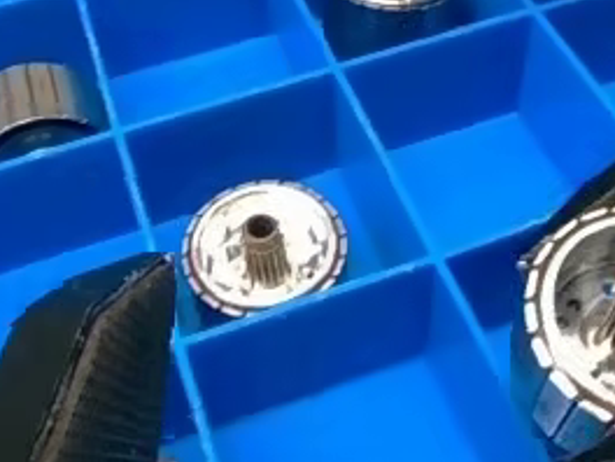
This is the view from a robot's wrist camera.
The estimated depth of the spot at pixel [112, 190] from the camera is 8.3 in.
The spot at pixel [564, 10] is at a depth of 8.4 in.
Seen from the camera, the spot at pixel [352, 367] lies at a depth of 7.8 in.
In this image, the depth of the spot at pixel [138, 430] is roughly 3.6 in.
